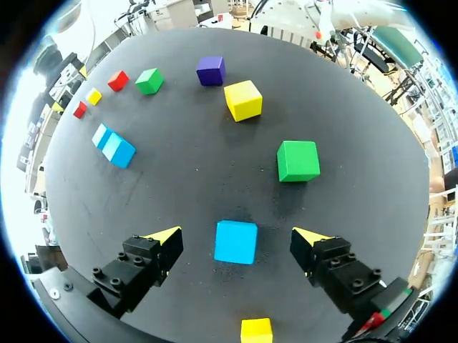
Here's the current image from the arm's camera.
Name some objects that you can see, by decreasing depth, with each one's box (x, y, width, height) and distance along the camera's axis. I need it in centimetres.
green cube: [135, 69, 29, 26], 16.0 cm
purple cube: [197, 56, 28, 30], 15.1 cm
blue cube: [102, 132, 34, 36], 13.6 cm
yellow cube: [224, 81, 39, 40], 13.3 cm
green cube: [277, 141, 43, 41], 11.7 cm
blue cube: [214, 220, 44, 44], 10.6 cm

